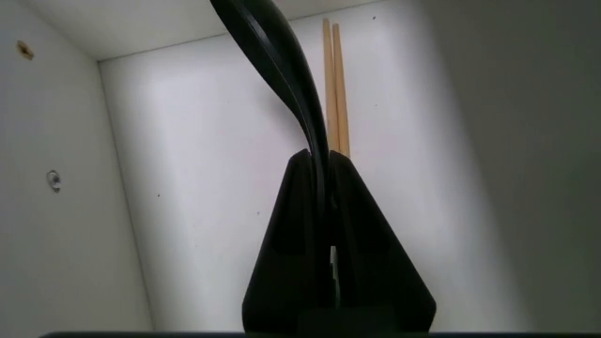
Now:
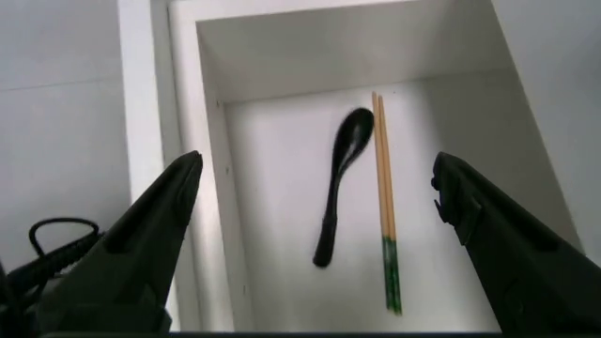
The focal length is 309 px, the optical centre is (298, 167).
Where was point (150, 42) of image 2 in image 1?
out of view
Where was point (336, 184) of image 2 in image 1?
moved
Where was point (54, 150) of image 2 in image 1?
out of view
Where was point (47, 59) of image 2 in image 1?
out of view
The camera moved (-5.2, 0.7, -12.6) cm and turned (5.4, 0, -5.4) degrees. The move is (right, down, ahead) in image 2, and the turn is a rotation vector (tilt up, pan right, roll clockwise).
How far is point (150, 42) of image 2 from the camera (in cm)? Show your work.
Same point in image 1: out of view, so can't triangulate
Depth ≈ 17.7 cm
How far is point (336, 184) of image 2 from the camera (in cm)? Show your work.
Same point in image 1: it moved, so can't triangulate
Depth ≈ 30.1 cm
